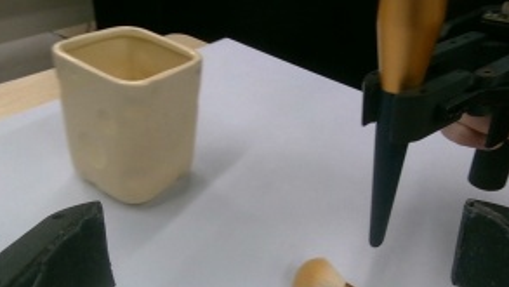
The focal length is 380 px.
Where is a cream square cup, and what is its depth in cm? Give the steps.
Position in the image: (125, 56)
Edges: (121, 26), (151, 197)
Span in the image = √((151 - 121)² + (197 - 26)²) = 174 px
Actual span ≈ 13.6 cm
Distance = focal length × actual span / span in the image = 380 × 13.6 / 174 = 29.7 cm
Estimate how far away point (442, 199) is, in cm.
37.9
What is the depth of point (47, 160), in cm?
32.8
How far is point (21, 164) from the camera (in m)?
0.319
